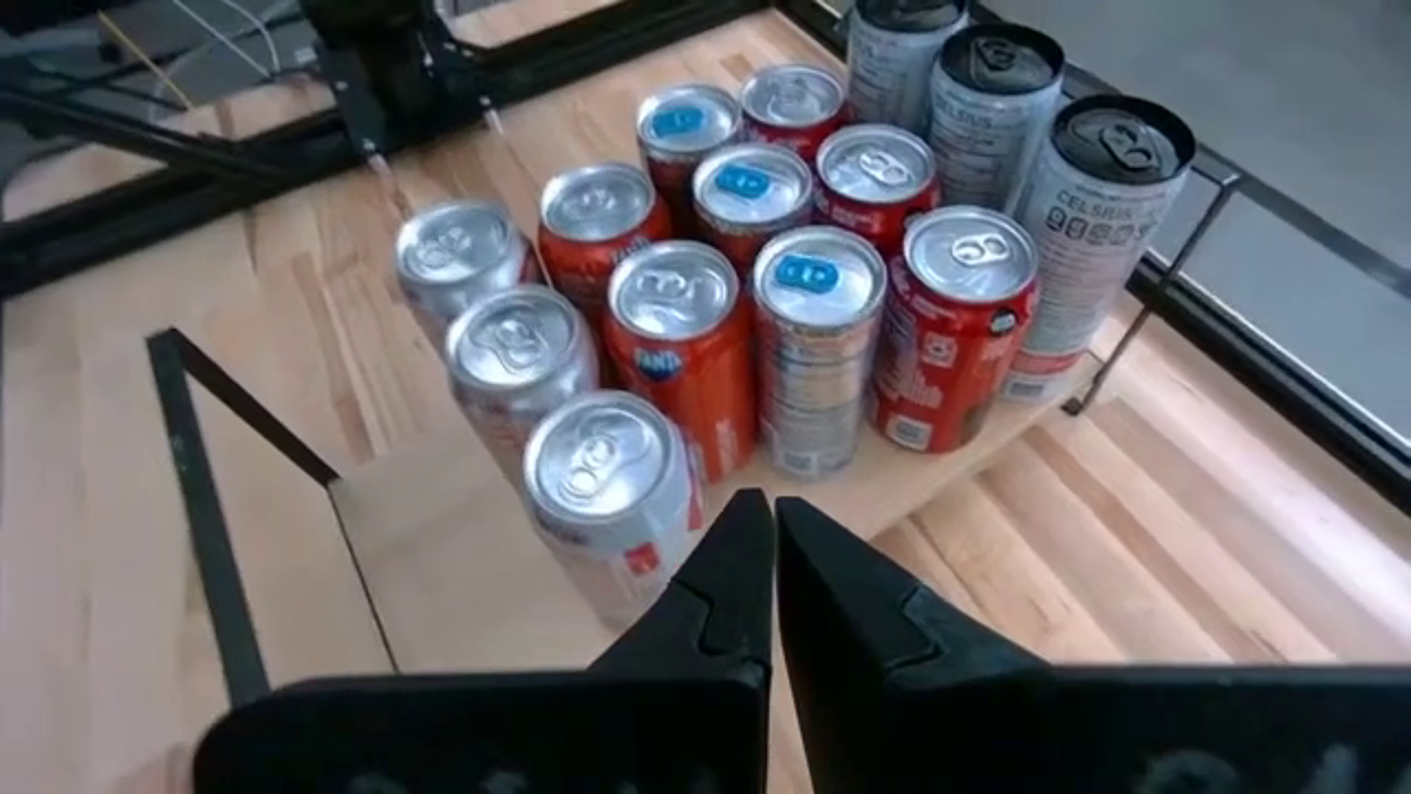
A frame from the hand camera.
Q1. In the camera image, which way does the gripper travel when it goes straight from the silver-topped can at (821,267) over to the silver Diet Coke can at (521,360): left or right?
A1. Left

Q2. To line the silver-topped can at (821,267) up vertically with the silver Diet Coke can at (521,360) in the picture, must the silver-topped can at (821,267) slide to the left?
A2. Yes

